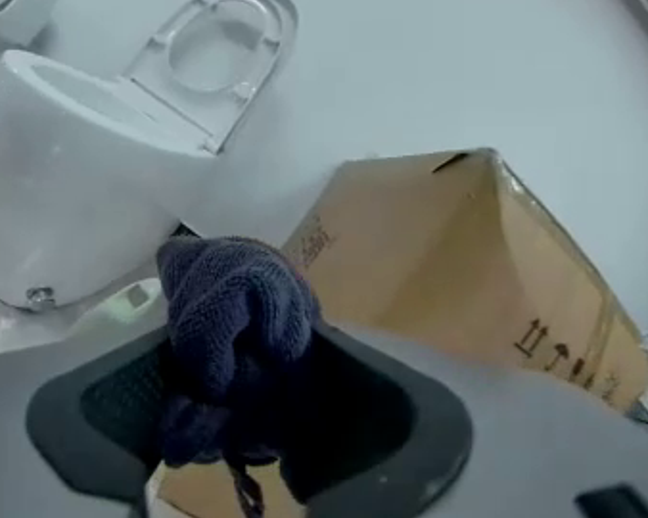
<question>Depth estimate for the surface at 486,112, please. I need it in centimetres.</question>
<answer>The depth is 101.1 cm.</answer>
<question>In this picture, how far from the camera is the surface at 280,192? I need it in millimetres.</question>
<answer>It's about 1006 mm away.</answer>
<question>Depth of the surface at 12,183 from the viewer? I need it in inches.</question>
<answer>Looks like 9.5 in.</answer>
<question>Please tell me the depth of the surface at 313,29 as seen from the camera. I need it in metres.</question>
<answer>Roughly 0.831 m from the viewpoint.</answer>
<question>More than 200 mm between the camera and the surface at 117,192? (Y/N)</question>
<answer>Y</answer>
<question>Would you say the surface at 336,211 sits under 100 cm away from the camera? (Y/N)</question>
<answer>Y</answer>
